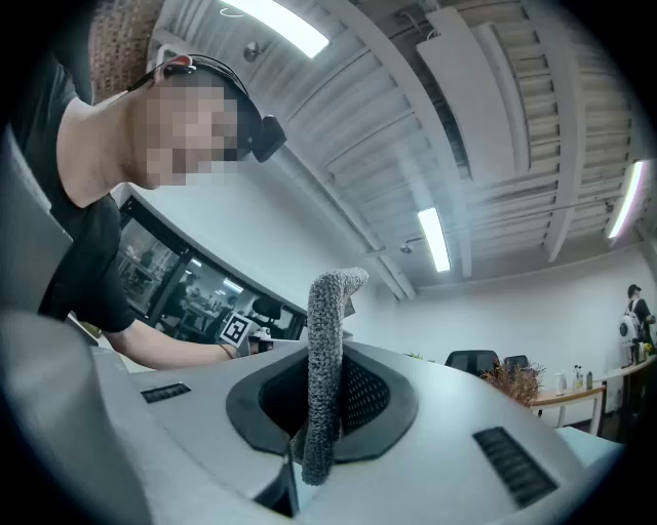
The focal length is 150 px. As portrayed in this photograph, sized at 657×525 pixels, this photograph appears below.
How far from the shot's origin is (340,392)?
0.078 meters

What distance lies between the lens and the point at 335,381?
7.7 cm

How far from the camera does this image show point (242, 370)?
0.062 metres

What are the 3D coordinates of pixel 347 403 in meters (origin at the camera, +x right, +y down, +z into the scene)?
(0.012, 0.091, 0.079)

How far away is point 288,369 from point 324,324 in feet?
0.104

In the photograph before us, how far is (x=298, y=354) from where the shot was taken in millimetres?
87

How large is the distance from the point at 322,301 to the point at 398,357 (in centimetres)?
5.5

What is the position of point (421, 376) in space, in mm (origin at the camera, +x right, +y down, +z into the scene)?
(44, 55, 57)

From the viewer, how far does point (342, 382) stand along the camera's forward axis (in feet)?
0.266

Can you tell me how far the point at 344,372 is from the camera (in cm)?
8.3

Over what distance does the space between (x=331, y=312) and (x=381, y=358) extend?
4.0cm

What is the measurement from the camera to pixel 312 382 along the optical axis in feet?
0.252

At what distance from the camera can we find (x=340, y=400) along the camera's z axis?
0.257ft

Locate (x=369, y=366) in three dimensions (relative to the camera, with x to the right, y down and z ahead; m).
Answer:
(0.021, 0.055, 0.071)

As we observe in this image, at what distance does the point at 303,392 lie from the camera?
0.268ft
